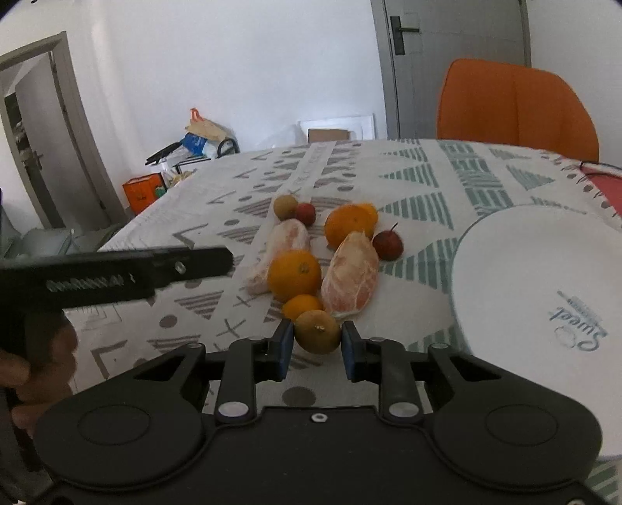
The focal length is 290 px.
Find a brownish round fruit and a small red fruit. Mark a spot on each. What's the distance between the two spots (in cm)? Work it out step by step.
Brownish round fruit: pixel (318, 331), depth: about 12.3 cm
Small red fruit: pixel (388, 245), depth: about 22.4 cm
Gap in the image plane: about 6.8 cm
Depth gap = 22.4 - 12.3 = 10.1 cm
Straight-line distance = sqrt(gap in the image plane^2 + depth gap^2) = sqrt(6.8^2 + 10.1^2) = 12.2 cm
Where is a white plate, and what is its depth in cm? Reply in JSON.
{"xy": [537, 295], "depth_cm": 16.5}
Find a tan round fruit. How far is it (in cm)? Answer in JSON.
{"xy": [285, 206], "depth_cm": 30.2}
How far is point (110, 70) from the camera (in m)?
1.566
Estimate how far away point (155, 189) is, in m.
2.066
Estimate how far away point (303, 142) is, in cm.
163.7
